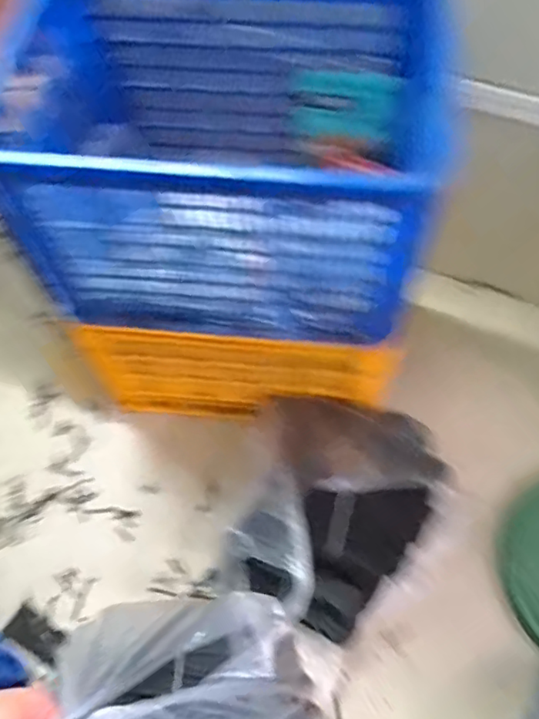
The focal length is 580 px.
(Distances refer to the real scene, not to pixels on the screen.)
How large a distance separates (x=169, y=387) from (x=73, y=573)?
16.53 inches

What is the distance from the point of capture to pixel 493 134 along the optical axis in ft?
3.67

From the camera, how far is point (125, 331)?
3.483 ft

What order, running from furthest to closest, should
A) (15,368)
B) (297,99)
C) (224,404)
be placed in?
1. (15,368)
2. (224,404)
3. (297,99)

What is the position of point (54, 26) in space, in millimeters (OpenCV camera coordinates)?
(-335, -516, 936)

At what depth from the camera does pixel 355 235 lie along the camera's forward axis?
0.77 m

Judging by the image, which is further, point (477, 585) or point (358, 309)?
point (477, 585)

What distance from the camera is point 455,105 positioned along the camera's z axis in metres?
1.07

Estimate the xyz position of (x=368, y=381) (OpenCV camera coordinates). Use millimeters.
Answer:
(182, 41, 1073)

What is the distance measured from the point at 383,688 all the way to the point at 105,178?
964 mm

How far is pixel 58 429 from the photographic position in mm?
1323

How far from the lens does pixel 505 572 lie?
105.4cm

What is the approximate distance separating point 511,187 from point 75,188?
2.837 ft

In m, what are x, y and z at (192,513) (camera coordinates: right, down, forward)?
(-0.161, 0.321, 1.200)

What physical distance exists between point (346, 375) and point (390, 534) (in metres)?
0.29

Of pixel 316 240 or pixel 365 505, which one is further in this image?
pixel 365 505

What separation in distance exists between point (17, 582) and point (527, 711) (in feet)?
3.18

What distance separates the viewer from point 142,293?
960 millimetres

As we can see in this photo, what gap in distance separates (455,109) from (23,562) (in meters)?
1.21

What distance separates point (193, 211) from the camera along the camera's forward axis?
2.519 ft

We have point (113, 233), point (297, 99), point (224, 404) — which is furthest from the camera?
point (224, 404)

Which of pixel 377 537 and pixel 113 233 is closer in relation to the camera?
pixel 113 233

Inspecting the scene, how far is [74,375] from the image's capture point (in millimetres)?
1363
